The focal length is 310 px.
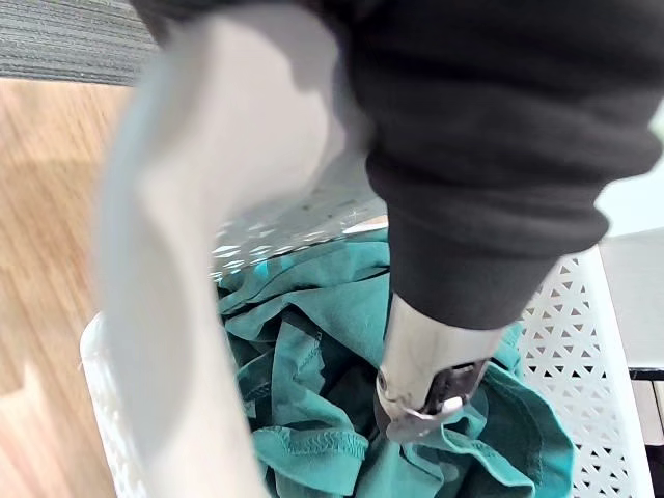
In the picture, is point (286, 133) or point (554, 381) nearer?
point (286, 133)

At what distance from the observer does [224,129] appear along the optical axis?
6.4 cm

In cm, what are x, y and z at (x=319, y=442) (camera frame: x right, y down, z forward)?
(-0.8, 7.8, 13.3)

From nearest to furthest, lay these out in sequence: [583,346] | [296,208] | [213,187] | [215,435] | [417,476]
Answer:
[215,435] → [213,187] → [296,208] → [417,476] → [583,346]

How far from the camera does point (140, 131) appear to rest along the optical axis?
0.060 metres

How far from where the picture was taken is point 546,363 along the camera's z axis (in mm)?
214

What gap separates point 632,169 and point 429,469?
0.139m

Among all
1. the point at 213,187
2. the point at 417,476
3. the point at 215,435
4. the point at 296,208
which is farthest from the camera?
the point at 417,476

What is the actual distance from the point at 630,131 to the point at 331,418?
13.7 cm

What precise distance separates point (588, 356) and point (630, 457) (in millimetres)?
63

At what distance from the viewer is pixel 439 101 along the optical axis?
40 millimetres

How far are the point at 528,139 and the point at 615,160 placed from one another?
0.82 inches

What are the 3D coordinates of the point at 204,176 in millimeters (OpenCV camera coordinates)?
(-28, -17, 65)

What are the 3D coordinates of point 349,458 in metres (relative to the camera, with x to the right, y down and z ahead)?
(0.004, 0.083, 0.131)

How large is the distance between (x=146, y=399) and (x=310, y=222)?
0.262 feet

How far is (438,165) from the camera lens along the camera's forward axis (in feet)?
0.158

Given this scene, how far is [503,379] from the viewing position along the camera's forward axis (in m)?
0.165

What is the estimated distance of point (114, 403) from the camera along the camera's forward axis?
0.129 meters

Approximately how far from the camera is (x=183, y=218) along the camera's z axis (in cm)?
6.2

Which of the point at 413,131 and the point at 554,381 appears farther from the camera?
the point at 554,381

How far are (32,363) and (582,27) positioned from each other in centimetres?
20.2

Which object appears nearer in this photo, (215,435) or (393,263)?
(215,435)

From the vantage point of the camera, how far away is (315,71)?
2.50 inches
